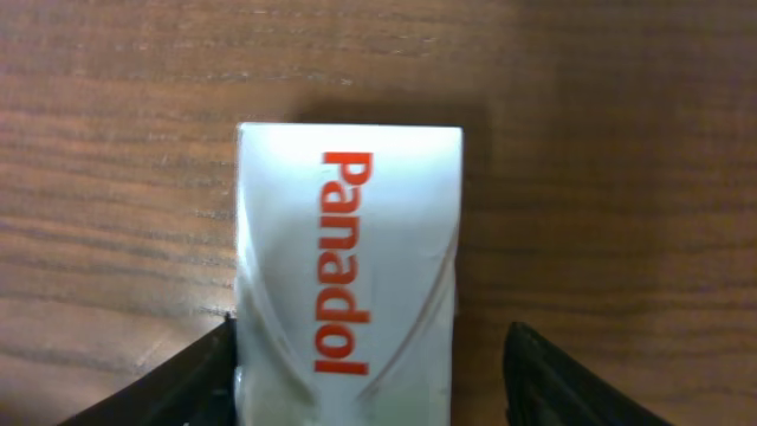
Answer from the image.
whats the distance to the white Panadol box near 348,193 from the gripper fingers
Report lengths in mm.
Looks like 43 mm.
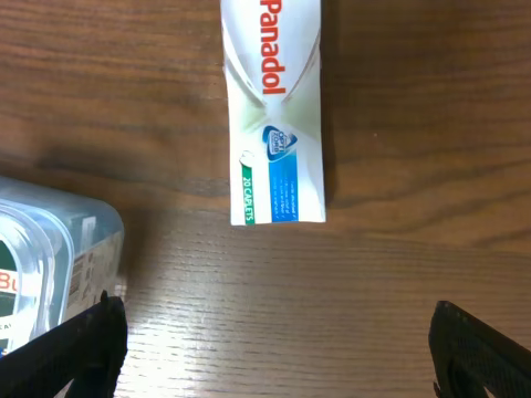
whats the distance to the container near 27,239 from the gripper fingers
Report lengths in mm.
Looks like 125 mm.
